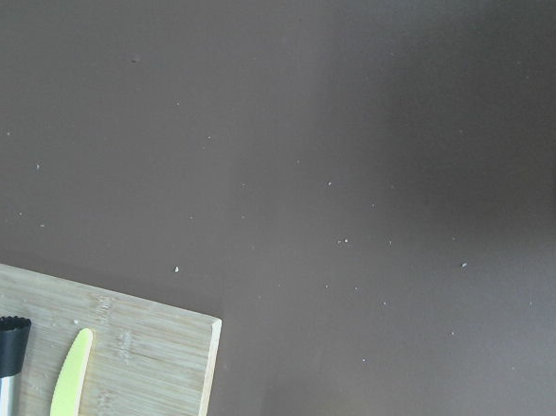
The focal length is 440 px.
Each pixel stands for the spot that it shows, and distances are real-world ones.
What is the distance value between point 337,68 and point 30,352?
0.300m

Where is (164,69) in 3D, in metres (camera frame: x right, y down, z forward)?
(-0.083, -0.102, 0.319)

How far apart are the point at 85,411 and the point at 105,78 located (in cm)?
24.4

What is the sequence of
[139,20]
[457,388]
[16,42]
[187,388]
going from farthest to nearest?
[16,42], [139,20], [187,388], [457,388]

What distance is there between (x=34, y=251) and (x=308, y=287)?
0.712 feet

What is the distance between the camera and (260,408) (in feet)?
0.987

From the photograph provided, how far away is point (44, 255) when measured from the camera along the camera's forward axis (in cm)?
33.9

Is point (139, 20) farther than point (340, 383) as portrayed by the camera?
Yes

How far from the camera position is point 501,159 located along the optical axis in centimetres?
27.0

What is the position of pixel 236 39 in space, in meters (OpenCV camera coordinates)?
(-0.029, -0.120, 0.308)

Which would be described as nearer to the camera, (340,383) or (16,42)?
(340,383)

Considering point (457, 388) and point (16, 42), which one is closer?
point (457, 388)

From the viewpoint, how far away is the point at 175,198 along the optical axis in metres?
0.316

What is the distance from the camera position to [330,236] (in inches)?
11.50

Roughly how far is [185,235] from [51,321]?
0.382 feet

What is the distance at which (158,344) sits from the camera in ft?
0.984

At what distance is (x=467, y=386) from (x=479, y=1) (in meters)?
0.240

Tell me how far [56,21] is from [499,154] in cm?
33.8

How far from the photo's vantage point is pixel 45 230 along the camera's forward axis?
33.9 centimetres

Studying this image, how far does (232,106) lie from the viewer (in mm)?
308

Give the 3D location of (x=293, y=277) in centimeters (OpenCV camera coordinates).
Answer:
(1.0, 4.7, 29.7)

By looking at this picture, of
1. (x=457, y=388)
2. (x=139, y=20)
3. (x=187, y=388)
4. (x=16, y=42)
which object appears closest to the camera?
(x=457, y=388)

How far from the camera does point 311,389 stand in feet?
0.964
